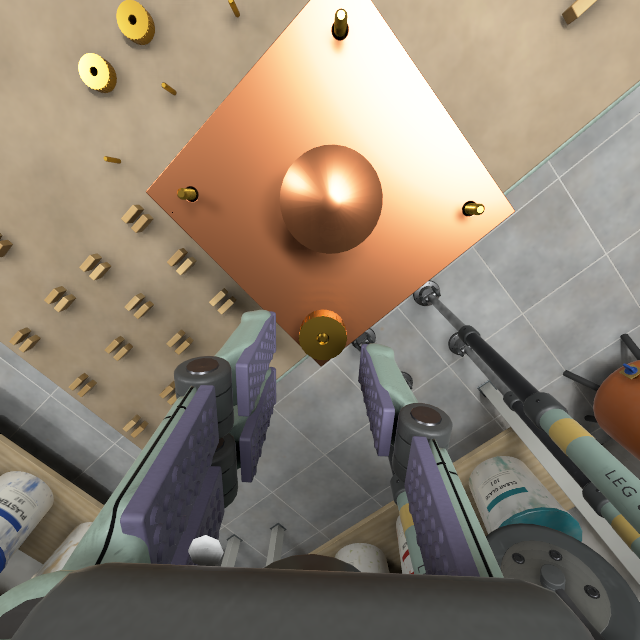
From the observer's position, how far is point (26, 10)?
10.70 inches

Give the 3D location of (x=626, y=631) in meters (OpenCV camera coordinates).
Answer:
(0.202, 0.206, 0.221)

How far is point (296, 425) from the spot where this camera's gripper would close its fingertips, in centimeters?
139.0

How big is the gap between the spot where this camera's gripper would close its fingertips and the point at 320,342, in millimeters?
48

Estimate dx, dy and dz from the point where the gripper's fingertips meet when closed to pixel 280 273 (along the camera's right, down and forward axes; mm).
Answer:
(-20, -48, 45)

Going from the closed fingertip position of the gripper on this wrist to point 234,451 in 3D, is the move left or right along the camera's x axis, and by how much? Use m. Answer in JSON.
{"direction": "left", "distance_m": 0.024}

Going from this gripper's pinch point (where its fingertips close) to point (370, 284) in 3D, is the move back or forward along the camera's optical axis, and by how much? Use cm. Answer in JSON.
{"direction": "forward", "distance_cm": 4.6}

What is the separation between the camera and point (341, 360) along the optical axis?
1.339 metres

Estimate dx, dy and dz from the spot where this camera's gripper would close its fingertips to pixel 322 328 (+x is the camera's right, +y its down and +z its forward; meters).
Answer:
(0.002, -0.020, 0.043)

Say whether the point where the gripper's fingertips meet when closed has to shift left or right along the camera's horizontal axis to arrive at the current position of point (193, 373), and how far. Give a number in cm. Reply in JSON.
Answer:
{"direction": "left", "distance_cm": 3.2}

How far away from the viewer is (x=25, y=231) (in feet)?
1.088

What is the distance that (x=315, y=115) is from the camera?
0.151 meters

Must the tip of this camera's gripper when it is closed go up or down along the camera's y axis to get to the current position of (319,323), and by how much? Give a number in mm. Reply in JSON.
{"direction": "up", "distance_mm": 22}

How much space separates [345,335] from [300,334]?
2.4 cm

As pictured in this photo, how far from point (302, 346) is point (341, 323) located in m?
0.024

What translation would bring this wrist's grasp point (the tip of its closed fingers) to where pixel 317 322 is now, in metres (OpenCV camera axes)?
(0.000, -0.023, 0.042)

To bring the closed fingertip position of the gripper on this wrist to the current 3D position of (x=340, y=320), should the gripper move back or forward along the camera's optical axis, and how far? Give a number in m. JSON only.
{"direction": "forward", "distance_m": 0.045}

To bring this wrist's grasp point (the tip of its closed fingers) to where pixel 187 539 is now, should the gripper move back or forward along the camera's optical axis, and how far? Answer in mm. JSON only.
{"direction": "back", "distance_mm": 57}

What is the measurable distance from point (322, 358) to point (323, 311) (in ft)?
0.083

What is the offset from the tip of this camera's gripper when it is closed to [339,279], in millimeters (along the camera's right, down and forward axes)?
(11, -45, 45)
